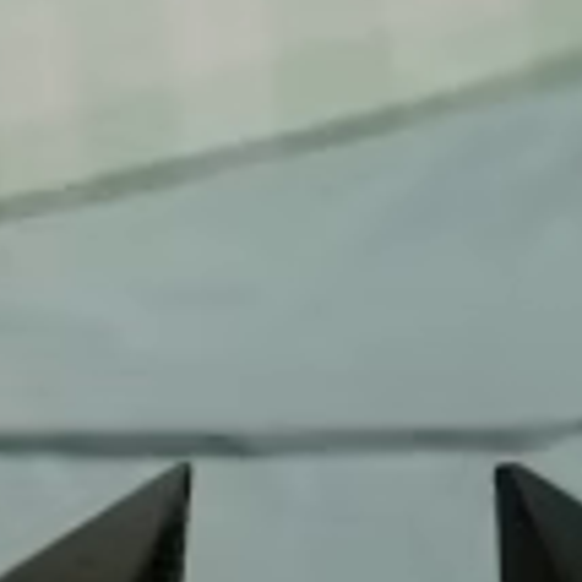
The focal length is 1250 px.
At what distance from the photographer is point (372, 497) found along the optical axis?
1.161ft

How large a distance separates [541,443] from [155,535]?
175 millimetres

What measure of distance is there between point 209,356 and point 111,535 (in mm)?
216

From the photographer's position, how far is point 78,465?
1.373 feet

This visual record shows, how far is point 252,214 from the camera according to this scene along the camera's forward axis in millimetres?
364

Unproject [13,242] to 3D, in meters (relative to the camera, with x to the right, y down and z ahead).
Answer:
(-0.093, -0.017, 0.422)

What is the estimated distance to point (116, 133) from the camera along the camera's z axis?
387mm

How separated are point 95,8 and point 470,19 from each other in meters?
0.13

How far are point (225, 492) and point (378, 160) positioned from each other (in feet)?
0.38

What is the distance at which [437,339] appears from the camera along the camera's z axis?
0.33 m

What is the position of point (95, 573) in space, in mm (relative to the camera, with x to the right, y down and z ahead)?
(-23, 34, 150)

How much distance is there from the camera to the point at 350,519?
0.36 meters

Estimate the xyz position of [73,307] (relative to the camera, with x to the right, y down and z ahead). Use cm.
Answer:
(-7.1, 0.5, 41.1)

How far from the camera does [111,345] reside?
1.320 feet

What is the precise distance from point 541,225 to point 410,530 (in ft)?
0.31

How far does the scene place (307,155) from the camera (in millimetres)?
350

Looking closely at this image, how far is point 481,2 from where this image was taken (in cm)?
31.3

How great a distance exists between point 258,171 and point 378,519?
0.10m
